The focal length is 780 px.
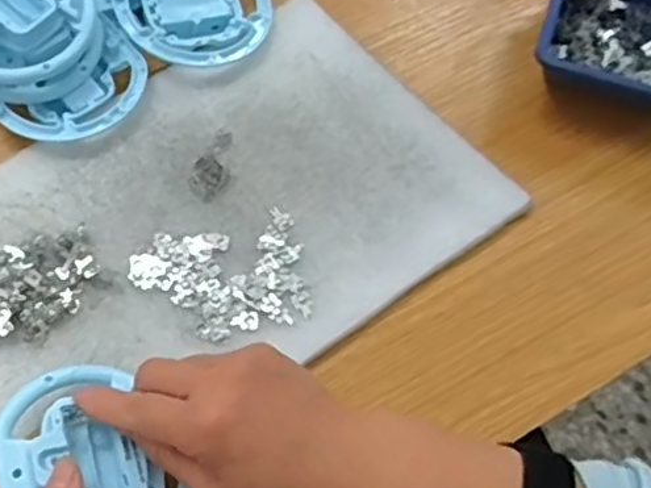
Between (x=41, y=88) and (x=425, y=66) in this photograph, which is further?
(x=425, y=66)

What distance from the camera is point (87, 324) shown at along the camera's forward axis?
41.8 cm

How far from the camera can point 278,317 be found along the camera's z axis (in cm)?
44.0

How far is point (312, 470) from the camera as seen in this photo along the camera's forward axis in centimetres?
33.2

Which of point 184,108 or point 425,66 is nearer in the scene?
point 184,108

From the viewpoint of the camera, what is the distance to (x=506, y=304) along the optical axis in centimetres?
47.5

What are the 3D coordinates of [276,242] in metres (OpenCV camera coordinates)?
(-0.030, -0.001, 0.461)

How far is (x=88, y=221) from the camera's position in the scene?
0.447 meters

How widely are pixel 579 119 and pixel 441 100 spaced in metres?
0.087

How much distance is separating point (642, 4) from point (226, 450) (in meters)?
0.440

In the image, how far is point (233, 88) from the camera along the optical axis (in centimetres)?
50.8

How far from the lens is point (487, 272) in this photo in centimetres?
48.6

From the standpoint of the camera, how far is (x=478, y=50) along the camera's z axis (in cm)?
56.2

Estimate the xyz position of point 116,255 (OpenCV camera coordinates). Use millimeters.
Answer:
(-122, 7, 440)

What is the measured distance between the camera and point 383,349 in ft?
1.480

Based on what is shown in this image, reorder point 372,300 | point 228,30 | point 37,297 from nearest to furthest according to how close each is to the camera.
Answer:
1. point 37,297
2. point 372,300
3. point 228,30

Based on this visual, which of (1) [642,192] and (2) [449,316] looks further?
(1) [642,192]

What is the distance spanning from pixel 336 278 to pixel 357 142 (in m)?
0.096

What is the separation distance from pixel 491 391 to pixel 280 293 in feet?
0.414

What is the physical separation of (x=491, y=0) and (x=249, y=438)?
1.291ft

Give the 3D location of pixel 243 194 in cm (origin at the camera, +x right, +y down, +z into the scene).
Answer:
(-5.1, -3.0, 47.3)

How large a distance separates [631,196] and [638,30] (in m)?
0.129

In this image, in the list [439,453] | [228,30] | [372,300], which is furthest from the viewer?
[228,30]
